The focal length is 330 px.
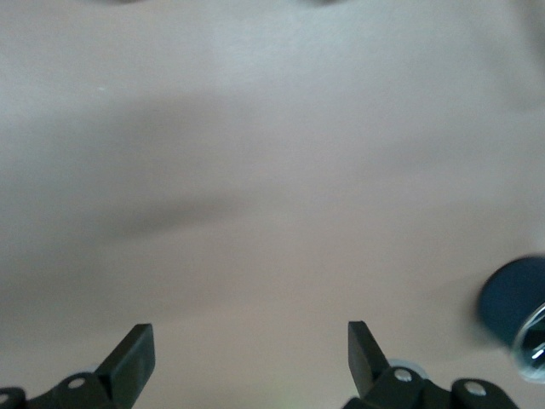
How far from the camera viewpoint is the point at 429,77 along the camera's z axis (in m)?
0.39

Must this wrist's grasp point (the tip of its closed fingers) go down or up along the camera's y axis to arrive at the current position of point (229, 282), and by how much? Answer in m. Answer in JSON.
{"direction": "down", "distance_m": 0.048}

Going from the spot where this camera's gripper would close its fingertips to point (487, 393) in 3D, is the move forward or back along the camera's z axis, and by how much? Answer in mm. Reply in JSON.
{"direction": "back", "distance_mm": 72}

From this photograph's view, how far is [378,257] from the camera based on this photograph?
0.48 meters

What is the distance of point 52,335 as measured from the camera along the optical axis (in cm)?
45.9

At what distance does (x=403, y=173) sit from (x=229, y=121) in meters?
0.23

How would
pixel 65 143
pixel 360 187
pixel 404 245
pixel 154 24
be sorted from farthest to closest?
pixel 404 245
pixel 360 187
pixel 65 143
pixel 154 24

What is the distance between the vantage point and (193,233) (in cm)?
43.0

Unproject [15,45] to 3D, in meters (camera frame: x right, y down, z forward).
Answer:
(-0.261, -0.161, 0.330)

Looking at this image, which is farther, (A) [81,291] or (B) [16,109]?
(A) [81,291]

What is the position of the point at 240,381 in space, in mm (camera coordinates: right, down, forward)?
(-55, 285, 533)

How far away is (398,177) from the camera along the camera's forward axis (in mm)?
436

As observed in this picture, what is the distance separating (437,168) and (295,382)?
406mm

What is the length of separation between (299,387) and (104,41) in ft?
1.86

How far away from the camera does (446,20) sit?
14.61 inches

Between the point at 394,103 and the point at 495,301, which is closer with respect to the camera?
the point at 394,103

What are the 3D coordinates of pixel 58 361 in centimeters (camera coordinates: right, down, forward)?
(-31.6, 22.8, 47.7)

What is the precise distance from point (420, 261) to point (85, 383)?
477mm

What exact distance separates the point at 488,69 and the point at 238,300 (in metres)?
0.44

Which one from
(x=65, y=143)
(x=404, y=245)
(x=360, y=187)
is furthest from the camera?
(x=404, y=245)

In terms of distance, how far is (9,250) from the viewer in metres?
0.41

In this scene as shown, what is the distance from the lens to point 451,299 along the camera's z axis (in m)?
0.53

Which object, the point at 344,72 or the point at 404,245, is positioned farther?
the point at 404,245

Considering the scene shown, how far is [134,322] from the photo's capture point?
466 millimetres

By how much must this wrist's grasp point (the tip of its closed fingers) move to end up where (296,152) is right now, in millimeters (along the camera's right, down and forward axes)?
(38, -125, 243)

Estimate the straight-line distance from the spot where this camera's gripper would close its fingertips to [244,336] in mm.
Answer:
366

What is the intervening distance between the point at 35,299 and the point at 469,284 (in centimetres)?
63.4
